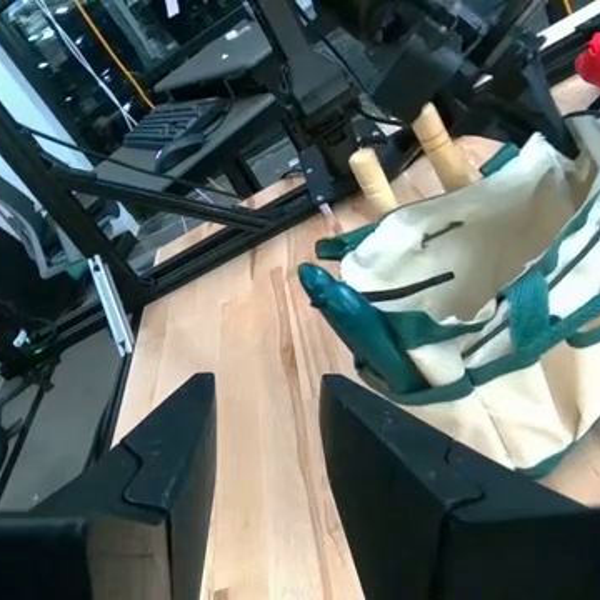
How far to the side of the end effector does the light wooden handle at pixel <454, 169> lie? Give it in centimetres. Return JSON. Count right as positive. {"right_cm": 14.9}
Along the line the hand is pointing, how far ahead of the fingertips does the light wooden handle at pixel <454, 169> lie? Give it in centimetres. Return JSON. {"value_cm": 28.6}
